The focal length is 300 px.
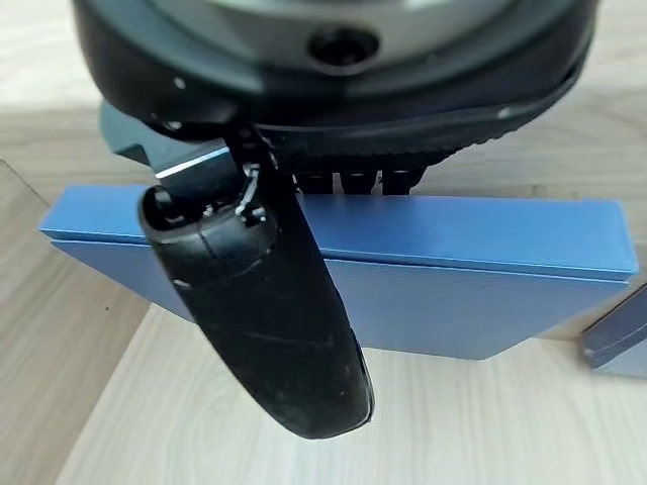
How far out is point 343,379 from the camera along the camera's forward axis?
8.2 centimetres

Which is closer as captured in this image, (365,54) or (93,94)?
(365,54)

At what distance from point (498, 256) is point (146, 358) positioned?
1.153 ft

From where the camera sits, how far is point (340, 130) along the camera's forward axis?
0.051 metres

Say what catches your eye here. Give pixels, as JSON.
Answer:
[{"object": "light wooden shelf", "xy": [253, 424]}, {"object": "blue folder", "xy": [454, 274]}]

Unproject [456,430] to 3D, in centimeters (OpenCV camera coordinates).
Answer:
(11.1, 14.8, 25.5)

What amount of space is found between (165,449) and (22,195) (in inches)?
9.34

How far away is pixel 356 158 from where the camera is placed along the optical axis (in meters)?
0.072

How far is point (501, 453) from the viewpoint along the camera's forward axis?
0.241m

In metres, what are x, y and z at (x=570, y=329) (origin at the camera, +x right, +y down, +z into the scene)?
(0.222, 0.069, 0.274)

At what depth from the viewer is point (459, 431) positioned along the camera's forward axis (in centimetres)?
25.4

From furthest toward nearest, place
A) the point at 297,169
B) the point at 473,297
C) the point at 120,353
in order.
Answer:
1. the point at 120,353
2. the point at 473,297
3. the point at 297,169

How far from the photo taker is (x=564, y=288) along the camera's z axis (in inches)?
4.26

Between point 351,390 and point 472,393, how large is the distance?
0.237 metres

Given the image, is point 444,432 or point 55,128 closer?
point 55,128

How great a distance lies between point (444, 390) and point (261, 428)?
167mm

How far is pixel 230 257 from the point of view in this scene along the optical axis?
0.056 meters

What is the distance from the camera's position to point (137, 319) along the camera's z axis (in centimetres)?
33.0
